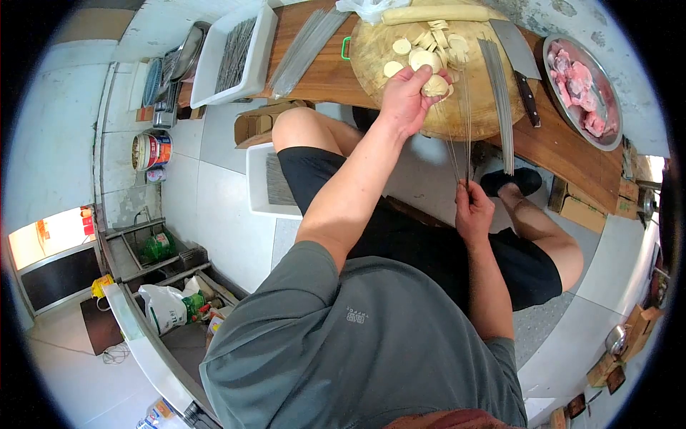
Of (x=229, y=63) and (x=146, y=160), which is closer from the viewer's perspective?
(x=229, y=63)

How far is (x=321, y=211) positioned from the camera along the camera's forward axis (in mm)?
320

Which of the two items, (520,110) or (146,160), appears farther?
(146,160)

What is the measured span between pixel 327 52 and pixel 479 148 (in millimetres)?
616

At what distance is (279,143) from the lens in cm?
41.6

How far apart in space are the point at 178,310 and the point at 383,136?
129.4cm

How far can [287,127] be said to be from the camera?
0.397 m

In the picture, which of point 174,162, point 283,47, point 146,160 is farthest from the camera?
point 174,162

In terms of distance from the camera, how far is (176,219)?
154.7 centimetres

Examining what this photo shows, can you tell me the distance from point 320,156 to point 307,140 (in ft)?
0.133

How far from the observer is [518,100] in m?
0.305

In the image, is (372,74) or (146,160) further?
(146,160)

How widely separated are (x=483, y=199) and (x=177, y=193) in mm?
1957

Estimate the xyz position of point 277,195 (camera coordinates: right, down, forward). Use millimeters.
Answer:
(-330, -122, 1071)

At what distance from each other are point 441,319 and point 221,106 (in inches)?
57.09

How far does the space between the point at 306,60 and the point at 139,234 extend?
83.82 inches

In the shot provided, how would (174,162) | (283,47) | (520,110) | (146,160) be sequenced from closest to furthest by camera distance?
(520,110), (283,47), (146,160), (174,162)

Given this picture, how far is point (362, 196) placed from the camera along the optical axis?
319mm

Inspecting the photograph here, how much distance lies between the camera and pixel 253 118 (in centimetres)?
89.9

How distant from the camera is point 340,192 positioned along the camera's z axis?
317 millimetres

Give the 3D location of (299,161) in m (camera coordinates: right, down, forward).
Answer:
(-0.087, -0.117, 0.428)

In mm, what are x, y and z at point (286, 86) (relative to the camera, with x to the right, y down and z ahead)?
(-170, -400, 558)

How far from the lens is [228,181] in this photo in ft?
3.789
